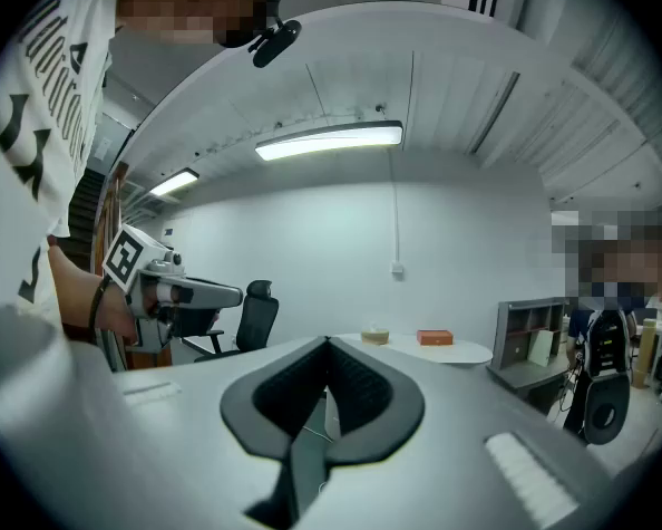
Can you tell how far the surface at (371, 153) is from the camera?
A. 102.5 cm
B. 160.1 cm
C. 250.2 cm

B.

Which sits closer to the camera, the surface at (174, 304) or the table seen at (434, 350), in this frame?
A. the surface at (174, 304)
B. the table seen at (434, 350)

A.

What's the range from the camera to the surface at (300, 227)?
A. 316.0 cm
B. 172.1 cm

B.

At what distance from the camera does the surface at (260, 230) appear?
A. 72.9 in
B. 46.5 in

A.

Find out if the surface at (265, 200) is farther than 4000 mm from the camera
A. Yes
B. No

B.

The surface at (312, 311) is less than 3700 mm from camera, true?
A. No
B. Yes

B.

